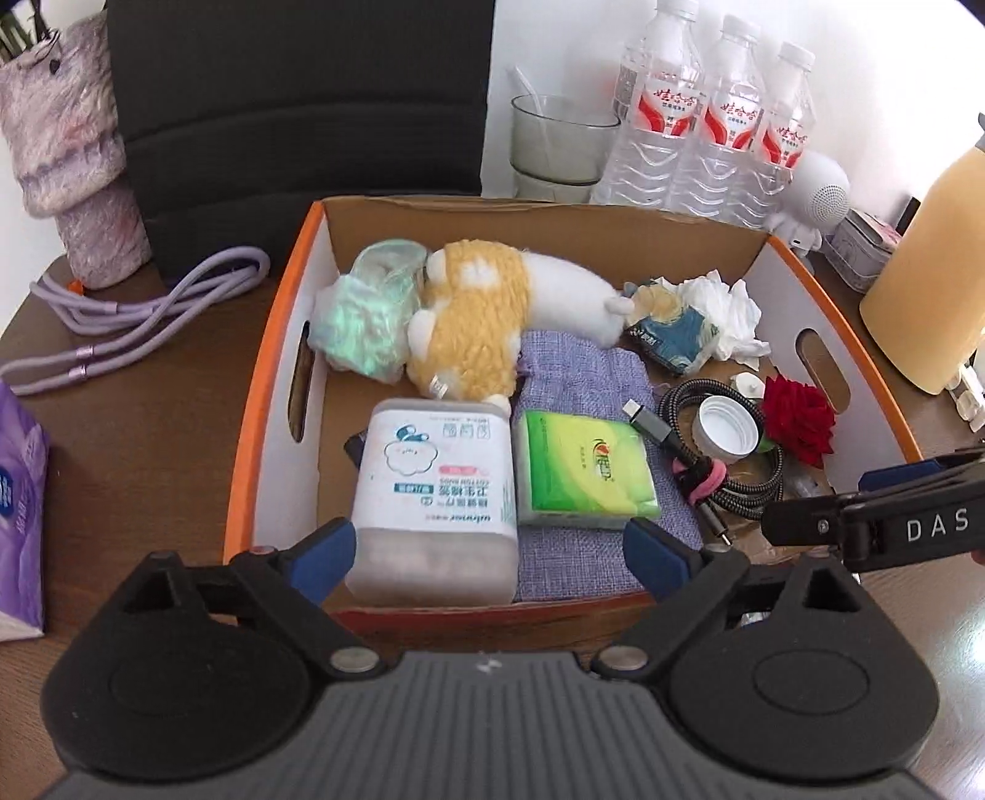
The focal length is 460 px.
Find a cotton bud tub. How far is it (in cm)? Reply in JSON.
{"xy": [438, 487], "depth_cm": 17.2}
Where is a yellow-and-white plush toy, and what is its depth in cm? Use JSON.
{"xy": [474, 320], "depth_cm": 21.5}
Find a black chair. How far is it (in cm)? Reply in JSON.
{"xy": [296, 93], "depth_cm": 20.8}
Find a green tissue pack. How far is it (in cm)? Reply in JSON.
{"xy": [582, 468], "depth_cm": 19.5}
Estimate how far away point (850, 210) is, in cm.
38.7
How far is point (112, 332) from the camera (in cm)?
25.6
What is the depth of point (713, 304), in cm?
27.6
